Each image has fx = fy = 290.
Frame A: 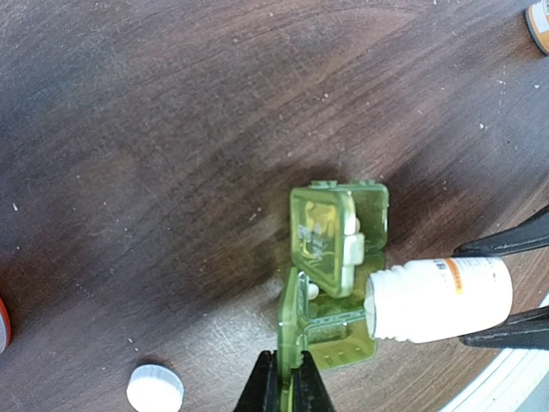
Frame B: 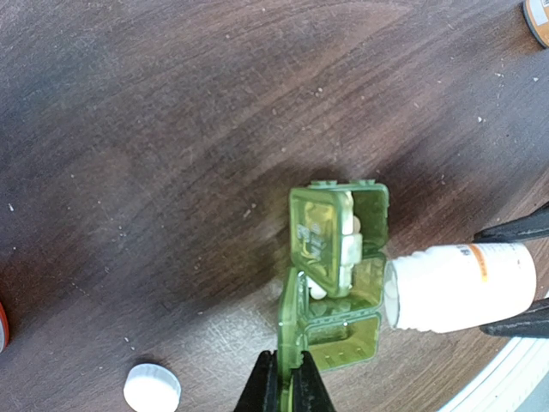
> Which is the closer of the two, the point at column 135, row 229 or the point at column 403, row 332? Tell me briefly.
Should be the point at column 135, row 229.
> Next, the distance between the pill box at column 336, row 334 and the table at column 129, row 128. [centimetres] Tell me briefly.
That's roughly 13.7 centimetres.
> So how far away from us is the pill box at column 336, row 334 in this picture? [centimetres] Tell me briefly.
Somewhere near 12.8 centimetres.
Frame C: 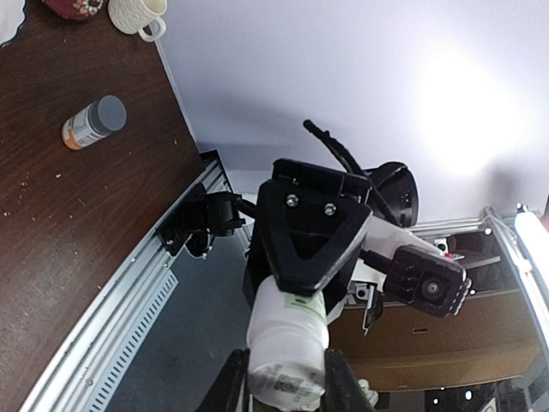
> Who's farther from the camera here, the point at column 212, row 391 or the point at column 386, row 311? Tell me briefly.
I think the point at column 386, row 311.
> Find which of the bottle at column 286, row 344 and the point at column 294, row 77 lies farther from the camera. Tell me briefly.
I think the point at column 294, row 77.
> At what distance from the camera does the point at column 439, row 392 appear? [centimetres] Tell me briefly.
Close to 290.4 centimetres.
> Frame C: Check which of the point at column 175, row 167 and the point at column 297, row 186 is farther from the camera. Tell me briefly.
I'd go with the point at column 175, row 167.
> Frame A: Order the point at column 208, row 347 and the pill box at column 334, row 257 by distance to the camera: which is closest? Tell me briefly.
Looks like the pill box at column 334, row 257.
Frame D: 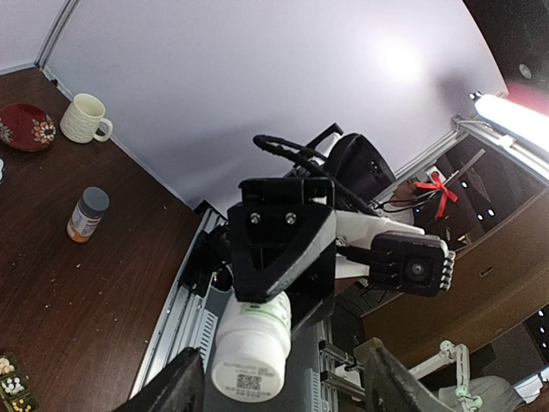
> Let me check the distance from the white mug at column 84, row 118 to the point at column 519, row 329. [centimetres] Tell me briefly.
Roughly 397.9 centimetres.
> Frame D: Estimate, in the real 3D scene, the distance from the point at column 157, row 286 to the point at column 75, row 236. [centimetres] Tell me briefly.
approx 19.8 centimetres
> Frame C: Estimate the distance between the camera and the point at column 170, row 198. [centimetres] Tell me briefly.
It's roughly 58.2 centimetres from the lens.
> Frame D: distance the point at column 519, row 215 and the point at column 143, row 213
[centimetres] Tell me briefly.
Around 316.9 centimetres, point to point.
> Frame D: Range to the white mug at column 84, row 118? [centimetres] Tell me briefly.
Maybe 53.2 centimetres.
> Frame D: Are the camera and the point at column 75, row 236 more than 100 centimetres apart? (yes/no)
no
